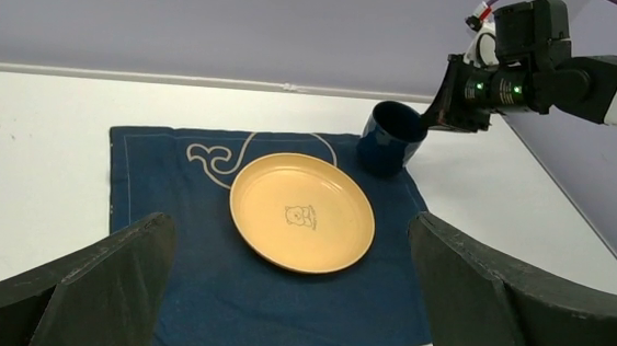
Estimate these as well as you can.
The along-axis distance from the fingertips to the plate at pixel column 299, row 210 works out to twenty-five centimetres.
